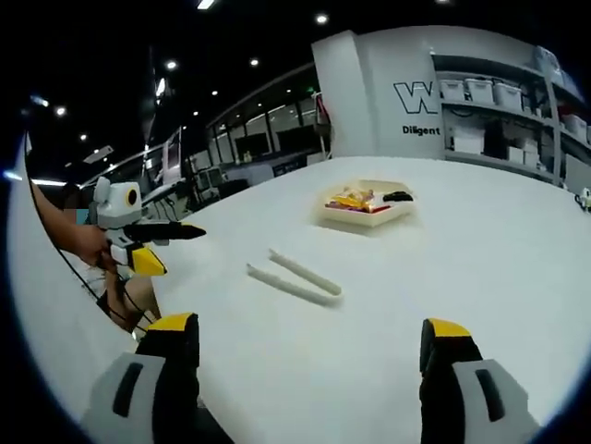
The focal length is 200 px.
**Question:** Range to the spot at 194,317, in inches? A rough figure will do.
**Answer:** The spot at 194,317 sits about 4 in away.

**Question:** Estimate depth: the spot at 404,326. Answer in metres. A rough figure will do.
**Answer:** The depth is 0.14 m.

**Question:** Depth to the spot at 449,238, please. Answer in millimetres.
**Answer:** Maybe 242 mm.

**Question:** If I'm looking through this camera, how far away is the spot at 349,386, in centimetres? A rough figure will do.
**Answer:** 11 cm from the camera.

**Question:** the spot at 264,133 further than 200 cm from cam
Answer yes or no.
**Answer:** yes

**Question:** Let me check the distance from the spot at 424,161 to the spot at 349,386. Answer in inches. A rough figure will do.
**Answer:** The distance is about 40 in.

